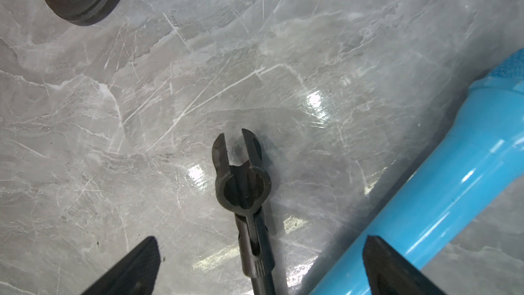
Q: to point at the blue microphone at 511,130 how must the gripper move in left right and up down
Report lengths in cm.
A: 12.4cm to the right and 3.9cm up, then it's aligned.
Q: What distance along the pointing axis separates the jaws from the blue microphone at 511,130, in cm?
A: Approx. 3.3cm.
